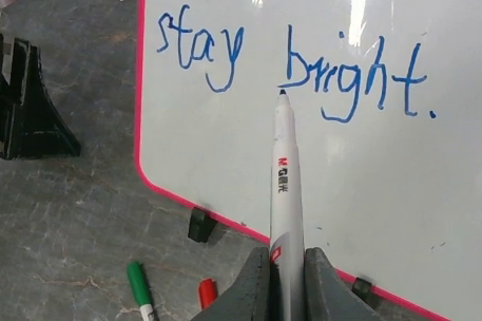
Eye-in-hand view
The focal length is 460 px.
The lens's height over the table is 39.1 cm.
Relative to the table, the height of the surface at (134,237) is 0.0 cm.
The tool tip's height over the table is 24.6 cm.
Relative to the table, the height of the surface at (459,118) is 13.4 cm.
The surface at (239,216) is 3.0 cm above the table.
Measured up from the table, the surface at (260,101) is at 10.5 cm.
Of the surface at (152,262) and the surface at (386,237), the surface at (386,237) is higher.
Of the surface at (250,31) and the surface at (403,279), the surface at (250,31) is higher.
